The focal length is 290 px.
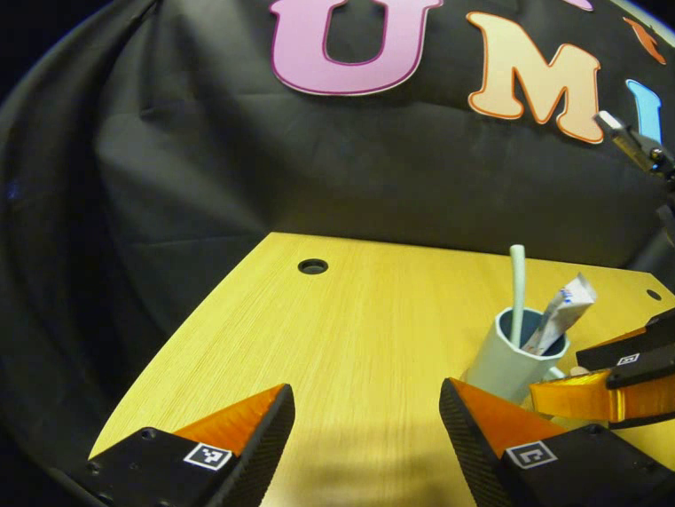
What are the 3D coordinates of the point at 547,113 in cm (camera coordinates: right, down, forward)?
(40.5, -33.1, 38.3)

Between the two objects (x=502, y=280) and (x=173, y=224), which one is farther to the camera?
(x=173, y=224)

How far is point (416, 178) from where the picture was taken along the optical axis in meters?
0.510

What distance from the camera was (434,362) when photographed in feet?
0.998

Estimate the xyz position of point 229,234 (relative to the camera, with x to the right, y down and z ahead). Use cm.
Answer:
(-24.4, -4.9, 60.6)

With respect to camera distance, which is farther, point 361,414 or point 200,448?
point 361,414

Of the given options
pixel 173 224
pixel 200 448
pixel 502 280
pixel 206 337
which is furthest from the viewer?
pixel 173 224

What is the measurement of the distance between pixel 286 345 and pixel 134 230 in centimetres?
55.7

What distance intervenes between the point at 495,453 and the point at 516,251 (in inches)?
8.31

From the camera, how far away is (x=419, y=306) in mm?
406

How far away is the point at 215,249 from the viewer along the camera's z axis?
620 mm

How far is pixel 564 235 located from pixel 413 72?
0.520 m

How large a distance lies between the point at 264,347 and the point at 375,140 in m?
0.425

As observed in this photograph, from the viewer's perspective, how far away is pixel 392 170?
508 mm

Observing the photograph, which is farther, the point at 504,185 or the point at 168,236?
the point at 168,236

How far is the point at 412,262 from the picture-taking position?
52.2 centimetres

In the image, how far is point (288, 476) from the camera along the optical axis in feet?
0.560

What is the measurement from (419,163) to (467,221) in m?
0.172

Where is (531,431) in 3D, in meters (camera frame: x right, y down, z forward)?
(0.074, 0.079, 0.070)

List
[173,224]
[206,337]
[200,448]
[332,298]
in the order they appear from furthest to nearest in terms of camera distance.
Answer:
[173,224]
[332,298]
[206,337]
[200,448]

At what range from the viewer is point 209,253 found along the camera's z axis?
626 millimetres

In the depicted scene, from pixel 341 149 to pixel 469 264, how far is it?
1.175ft

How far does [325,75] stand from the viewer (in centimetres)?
41.5
